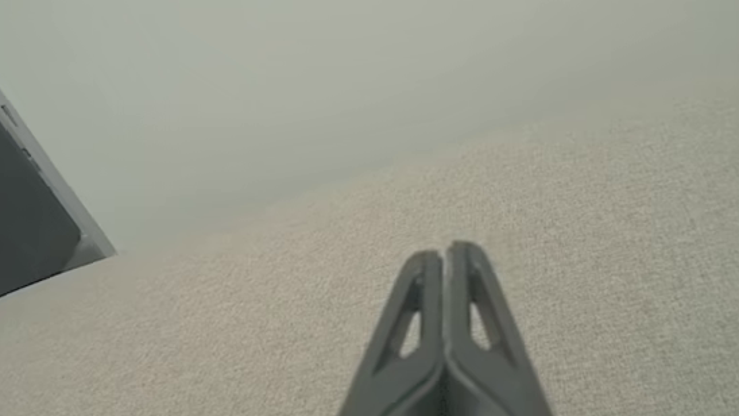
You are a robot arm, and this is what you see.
### Please determine whether the point at (723,2) is closer to the camera than the point at (705,192).
no

### Guess how far the point at (612,64) is from the lens.
roughly 76 cm

### Find the depth of the point at (529,68).
roughly 79 cm

### Find the real distance, not the image one, between the point at (344,64) and the point at (705,192).
roughly 57 cm

### How much distance separates the camera from the point at (163,110)?
roughly 93 cm

### Distance of the point at (344,64) from the lens?
roughly 84 cm

### Please tell me the depth of the point at (322,14) as seen from the camera.
roughly 82 cm

### Distance, the point at (322,14) to the point at (723,2)?
roughly 46 cm

